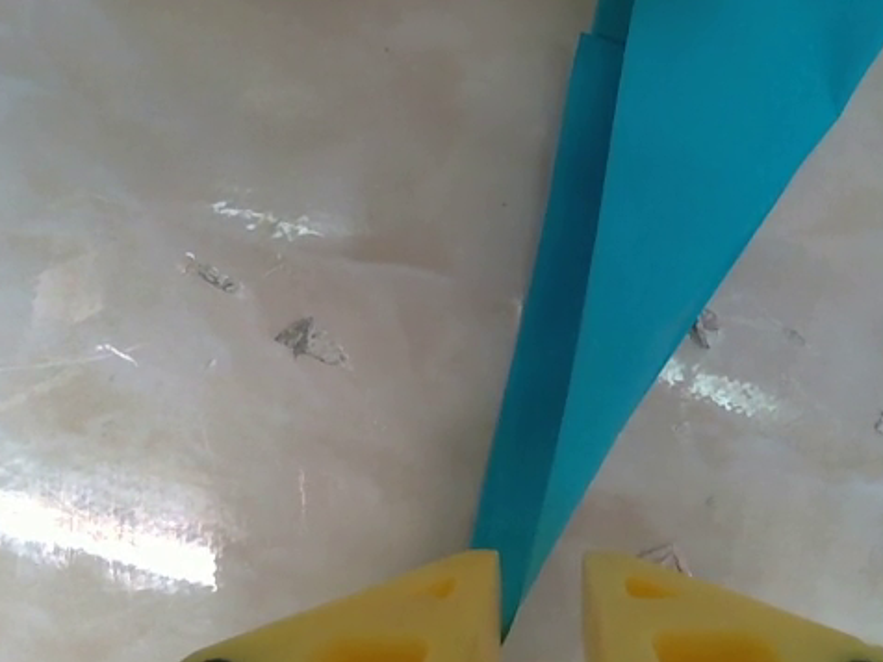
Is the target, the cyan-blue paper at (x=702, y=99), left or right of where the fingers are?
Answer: Confirmed: right.
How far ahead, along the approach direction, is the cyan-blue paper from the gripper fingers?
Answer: It's 42 millimeters.
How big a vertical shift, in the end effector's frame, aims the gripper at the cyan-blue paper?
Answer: About 54 millimeters up.
